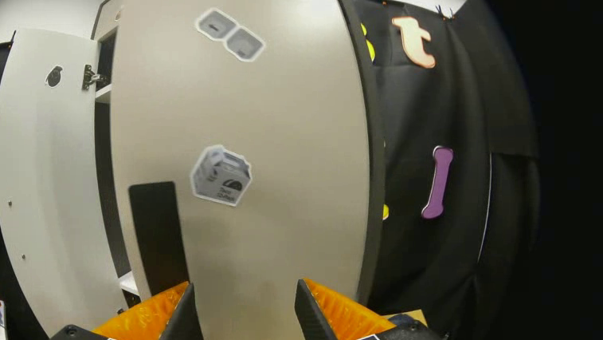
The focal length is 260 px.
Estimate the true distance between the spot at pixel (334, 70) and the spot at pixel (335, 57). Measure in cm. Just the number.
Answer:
2.1
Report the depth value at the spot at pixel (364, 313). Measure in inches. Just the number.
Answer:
4.1
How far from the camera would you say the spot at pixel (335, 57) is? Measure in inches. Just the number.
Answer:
10.9
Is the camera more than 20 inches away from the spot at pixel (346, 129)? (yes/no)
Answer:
no
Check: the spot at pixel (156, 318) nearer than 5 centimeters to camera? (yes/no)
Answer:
no
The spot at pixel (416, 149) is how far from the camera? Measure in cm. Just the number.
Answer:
91.6
